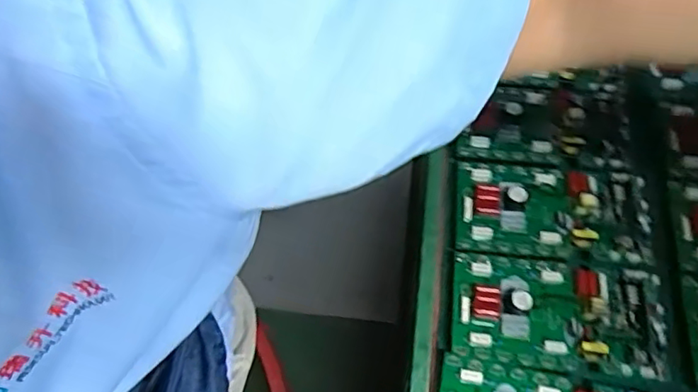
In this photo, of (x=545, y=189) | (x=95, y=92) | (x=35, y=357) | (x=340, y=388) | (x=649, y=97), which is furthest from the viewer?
(x=340, y=388)

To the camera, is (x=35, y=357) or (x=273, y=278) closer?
(x=35, y=357)

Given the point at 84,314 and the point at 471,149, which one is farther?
the point at 471,149

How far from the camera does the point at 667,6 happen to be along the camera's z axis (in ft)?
0.742

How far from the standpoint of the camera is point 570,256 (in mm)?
663

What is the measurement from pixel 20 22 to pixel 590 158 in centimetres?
69.3

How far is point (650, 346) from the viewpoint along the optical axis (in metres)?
0.601

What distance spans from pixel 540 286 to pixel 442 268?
11.7 centimetres

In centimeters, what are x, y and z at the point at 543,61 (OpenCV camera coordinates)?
(9.5, -6.5, 27.5)

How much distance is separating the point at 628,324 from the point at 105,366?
544mm

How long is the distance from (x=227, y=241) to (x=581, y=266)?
51.3 cm

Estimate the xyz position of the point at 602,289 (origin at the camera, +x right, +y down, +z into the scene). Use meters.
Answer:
(0.282, 0.104, 0.629)

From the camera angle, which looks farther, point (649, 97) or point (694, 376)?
point (649, 97)

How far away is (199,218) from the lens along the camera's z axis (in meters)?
0.223

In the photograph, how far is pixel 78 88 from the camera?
0.171 m

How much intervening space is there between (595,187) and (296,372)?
0.694m

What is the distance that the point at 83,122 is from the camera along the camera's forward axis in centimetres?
17.7

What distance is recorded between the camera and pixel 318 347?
1.129 metres

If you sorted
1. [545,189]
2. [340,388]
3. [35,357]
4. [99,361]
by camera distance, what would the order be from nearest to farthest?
[35,357], [99,361], [545,189], [340,388]

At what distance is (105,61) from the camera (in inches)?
6.74

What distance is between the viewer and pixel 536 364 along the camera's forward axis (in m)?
0.598

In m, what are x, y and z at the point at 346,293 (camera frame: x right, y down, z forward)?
(-0.005, 0.200, 1.160)

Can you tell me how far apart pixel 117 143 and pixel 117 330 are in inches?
4.57
